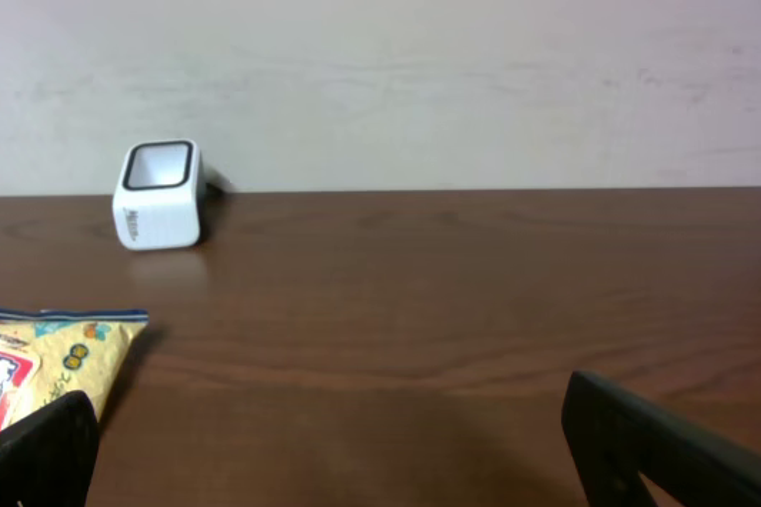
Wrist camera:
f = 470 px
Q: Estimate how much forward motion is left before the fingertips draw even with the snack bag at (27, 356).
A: About 18.1 centimeters
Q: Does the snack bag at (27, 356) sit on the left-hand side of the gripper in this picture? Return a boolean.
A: True
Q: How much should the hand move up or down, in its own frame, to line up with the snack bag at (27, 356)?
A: 12.0 centimeters down
